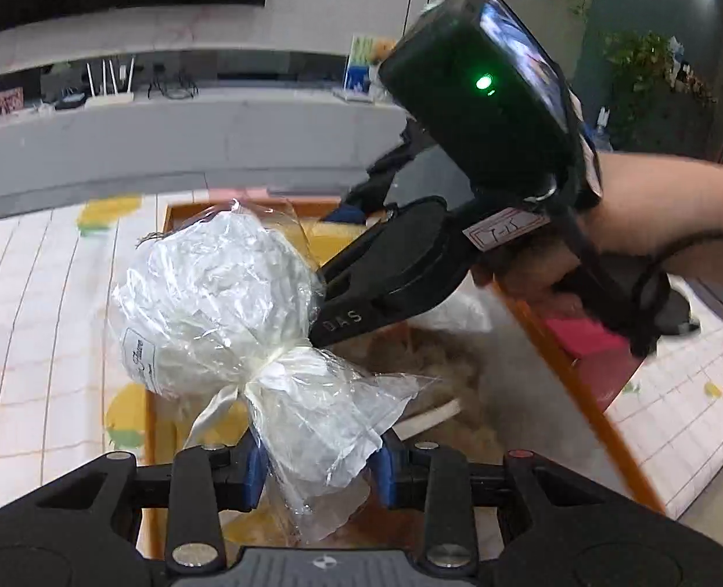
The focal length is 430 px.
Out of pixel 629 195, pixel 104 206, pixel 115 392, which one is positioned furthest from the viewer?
pixel 104 206

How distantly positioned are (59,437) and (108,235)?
26.2 centimetres

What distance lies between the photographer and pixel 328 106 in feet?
5.463

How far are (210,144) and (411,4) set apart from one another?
1167mm

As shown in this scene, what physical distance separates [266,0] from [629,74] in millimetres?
2323

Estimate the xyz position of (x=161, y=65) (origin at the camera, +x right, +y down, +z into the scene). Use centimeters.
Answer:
(-80.2, -97.1, 149.5)

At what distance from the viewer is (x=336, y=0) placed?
1.606m

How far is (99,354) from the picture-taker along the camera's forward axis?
28.9 cm

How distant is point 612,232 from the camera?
0.131 m

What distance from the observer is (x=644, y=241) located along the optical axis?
0.431 ft

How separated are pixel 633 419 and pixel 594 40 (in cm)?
283.3

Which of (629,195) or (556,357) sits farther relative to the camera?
(556,357)

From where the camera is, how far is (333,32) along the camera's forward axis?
5.592ft

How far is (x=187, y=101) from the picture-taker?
142.5 centimetres

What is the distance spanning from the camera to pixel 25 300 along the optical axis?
0.313 m

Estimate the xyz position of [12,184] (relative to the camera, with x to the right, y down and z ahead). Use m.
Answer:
(-1.337, -0.459, 1.253)

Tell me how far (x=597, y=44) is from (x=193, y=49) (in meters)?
2.421

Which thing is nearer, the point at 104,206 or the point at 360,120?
the point at 104,206

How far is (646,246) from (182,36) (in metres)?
1.872

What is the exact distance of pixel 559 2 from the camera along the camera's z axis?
77.24 inches

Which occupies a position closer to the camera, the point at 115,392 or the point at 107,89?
the point at 115,392

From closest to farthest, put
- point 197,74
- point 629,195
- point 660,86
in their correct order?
point 629,195
point 197,74
point 660,86

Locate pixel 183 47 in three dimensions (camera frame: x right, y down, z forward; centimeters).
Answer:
(-70.7, -103.8, 148.4)
